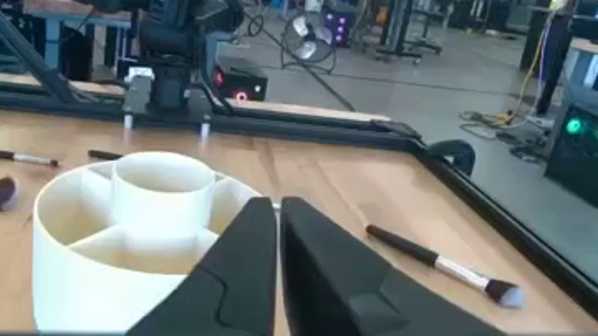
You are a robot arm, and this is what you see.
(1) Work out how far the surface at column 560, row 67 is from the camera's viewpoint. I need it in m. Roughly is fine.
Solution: around 4.13 m
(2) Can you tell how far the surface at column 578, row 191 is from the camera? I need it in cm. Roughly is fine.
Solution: around 347 cm
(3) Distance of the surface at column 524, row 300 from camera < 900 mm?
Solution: yes
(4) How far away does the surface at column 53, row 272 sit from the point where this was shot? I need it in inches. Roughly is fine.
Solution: around 11 in
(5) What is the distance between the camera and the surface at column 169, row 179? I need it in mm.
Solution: around 344 mm
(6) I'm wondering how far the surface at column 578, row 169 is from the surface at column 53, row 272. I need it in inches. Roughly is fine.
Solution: around 145 in
